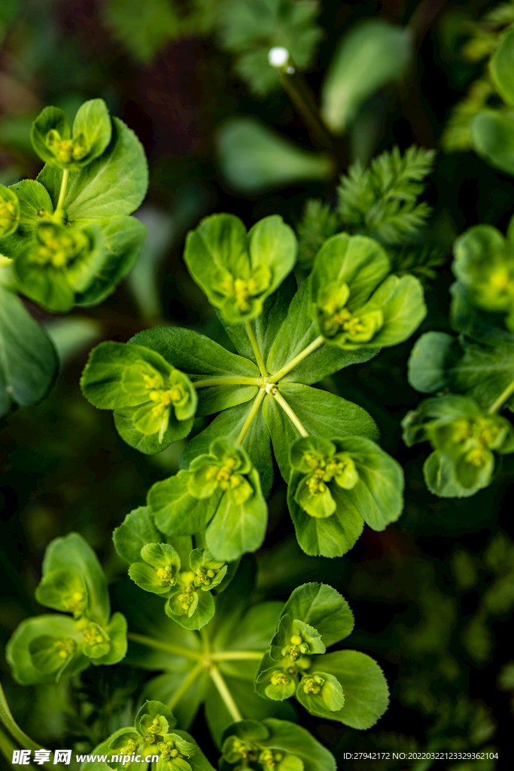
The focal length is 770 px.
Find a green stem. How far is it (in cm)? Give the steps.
Pixel: (300, 96)
Opposite edges: (275, 49), (328, 149)
Span in the image = √((328 − 275)² + (149 − 49)²) = 113 px
True span ≈ 3.4 cm
Depth = focal length × true span ÷ span in the image = 770 × 3.4 ÷ 113 = 23.2 cm
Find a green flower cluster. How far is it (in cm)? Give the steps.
Pixel: (63, 632)
Opposite edges: (50, 681), (88, 545)
Span in the image = √((88 − 50)² + (681 − 545)²) = 141 px
True span ≈ 3.2 cm
Depth = focal length × true span ÷ span in the image = 770 × 3.2 ÷ 141 = 17.5 cm
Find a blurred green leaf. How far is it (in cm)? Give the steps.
Pixel: (264, 158)
Opposite edges: (217, 144), (332, 173)
Span in the image = √((332 − 217)² + (173 − 144)²) = 119 px
True span ≈ 3.9 cm
Depth = focal length × true span ÷ span in the image = 770 × 3.9 ÷ 119 = 25.2 cm
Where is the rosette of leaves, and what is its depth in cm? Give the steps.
Pixel: (204, 653)
Opposite edges: (114, 586), (292, 718)
Span in the image = √((292 − 114)² + (718 − 586)²) = 222 px
True span ≈ 5.3 cm
Depth = focal length × true span ÷ span in the image = 770 × 5.3 ÷ 222 = 18.4 cm
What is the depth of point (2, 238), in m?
0.161
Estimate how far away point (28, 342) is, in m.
0.174
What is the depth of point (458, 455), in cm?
15.2
